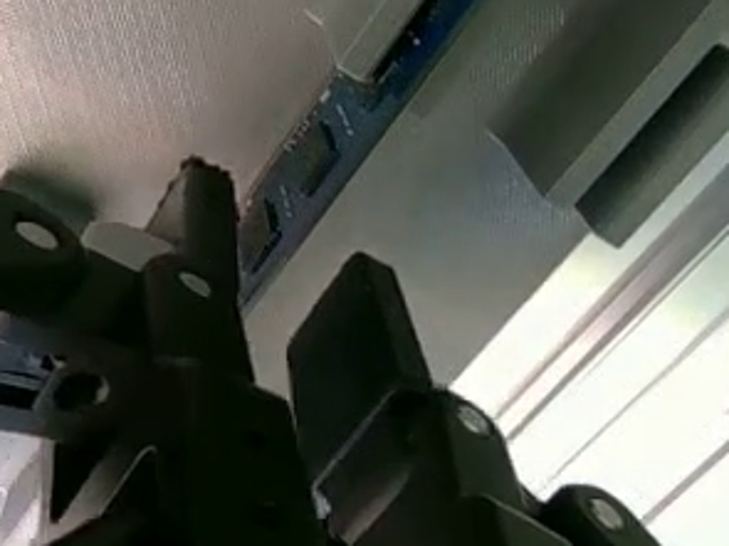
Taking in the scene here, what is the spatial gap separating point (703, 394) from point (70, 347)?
0.14 m

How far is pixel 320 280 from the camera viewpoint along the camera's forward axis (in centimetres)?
17.5

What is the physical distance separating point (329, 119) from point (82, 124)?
41mm

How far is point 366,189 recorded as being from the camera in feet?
0.55

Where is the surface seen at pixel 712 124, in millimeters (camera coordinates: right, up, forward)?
(47, 20, 143)

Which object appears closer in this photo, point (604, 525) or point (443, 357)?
point (604, 525)

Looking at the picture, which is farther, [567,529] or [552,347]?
[552,347]

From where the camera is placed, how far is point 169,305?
111 millimetres

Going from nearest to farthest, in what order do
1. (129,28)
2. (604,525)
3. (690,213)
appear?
(604,525) → (129,28) → (690,213)

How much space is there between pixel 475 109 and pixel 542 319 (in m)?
0.05

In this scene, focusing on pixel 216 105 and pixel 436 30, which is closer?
pixel 436 30

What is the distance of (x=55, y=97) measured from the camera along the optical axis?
0.15 metres

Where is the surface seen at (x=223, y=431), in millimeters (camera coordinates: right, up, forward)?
(-13, -15, 91)

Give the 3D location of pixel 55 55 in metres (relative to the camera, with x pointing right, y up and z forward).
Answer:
(-0.048, 0.034, 0.150)

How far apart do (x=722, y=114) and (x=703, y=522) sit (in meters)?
0.11

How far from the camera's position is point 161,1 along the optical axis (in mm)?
149

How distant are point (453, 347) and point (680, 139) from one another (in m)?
0.06

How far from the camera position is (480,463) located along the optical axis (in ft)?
0.39

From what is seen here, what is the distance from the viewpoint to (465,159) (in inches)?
6.58

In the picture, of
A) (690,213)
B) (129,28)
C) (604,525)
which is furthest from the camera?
(690,213)

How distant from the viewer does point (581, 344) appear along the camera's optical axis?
19.4 centimetres

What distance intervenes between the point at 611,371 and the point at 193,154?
92 millimetres

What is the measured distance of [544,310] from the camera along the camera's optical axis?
0.19m
